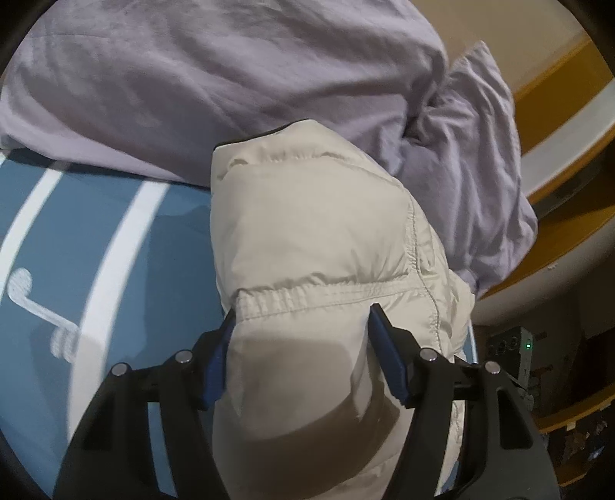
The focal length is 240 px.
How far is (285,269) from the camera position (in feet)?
0.330

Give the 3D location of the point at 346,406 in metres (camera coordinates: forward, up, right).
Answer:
(0.088, -0.069, 0.018)

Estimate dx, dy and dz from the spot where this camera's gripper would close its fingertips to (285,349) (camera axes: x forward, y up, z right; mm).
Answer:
(-40, -5, -8)

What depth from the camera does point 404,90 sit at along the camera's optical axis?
226mm

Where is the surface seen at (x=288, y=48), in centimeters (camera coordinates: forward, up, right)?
(14.2, 16.9, -1.5)

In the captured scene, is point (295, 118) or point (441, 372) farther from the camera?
point (295, 118)

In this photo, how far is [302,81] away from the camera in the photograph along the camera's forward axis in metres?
0.164

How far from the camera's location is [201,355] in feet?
0.249

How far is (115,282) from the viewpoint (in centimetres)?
15.0

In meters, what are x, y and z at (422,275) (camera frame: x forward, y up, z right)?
(0.141, -0.016, 0.076)

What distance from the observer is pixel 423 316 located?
0.124 metres

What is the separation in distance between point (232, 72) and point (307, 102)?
73 millimetres

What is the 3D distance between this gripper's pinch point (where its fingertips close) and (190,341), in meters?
0.113

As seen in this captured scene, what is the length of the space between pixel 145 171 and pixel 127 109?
7.5 cm

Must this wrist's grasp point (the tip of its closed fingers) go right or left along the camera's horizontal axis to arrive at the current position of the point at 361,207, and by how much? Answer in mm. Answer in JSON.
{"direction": "right", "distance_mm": 31}

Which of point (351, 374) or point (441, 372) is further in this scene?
point (351, 374)

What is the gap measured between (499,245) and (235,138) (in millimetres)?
522

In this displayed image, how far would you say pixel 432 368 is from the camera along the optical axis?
0.066 meters

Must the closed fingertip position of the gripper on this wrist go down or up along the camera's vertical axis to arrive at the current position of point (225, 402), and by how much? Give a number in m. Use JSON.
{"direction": "down", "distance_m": 0.032}

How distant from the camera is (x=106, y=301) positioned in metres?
0.138

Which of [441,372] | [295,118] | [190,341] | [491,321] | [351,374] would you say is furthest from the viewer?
[491,321]

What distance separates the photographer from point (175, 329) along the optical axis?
0.168m

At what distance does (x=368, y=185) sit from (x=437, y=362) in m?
0.107

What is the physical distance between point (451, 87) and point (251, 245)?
34.1 cm

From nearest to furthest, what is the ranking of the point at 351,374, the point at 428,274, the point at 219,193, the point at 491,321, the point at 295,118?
the point at 351,374
the point at 219,193
the point at 428,274
the point at 295,118
the point at 491,321

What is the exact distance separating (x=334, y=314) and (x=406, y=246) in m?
0.070

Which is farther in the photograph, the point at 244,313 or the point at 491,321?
the point at 491,321
